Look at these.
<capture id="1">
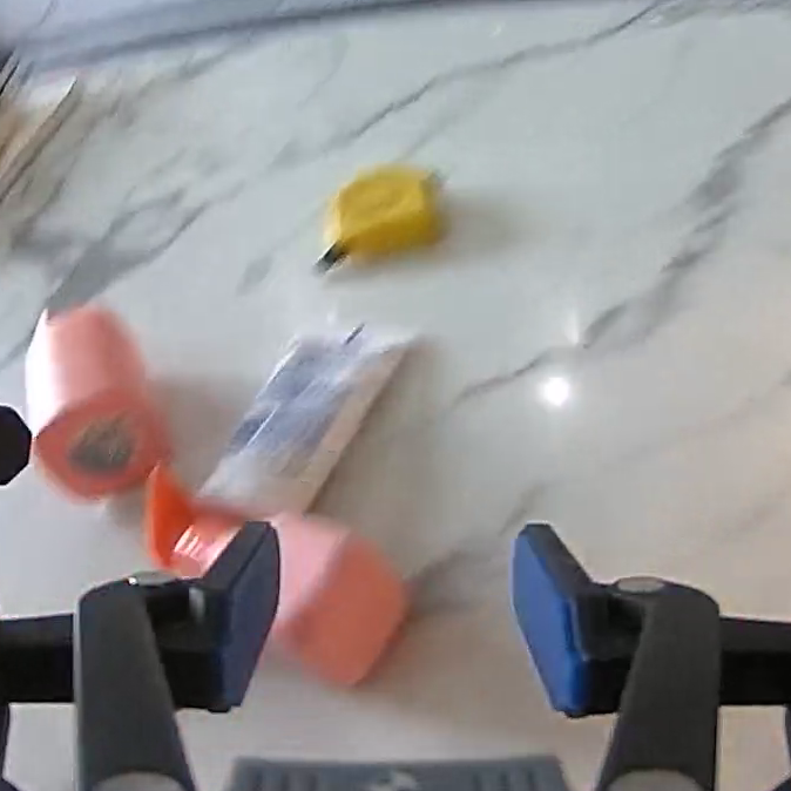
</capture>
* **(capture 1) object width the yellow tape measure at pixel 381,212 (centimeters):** 6.0
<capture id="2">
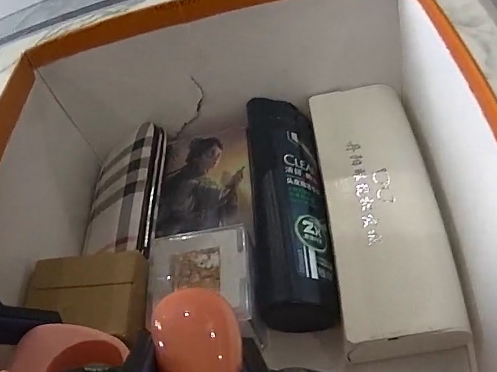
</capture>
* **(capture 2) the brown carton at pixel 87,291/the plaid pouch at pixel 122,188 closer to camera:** brown carton
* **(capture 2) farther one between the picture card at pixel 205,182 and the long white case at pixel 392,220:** picture card
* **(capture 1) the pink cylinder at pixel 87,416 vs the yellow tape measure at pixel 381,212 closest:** pink cylinder
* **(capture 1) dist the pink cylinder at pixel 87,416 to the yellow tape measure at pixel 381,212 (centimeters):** 17.2
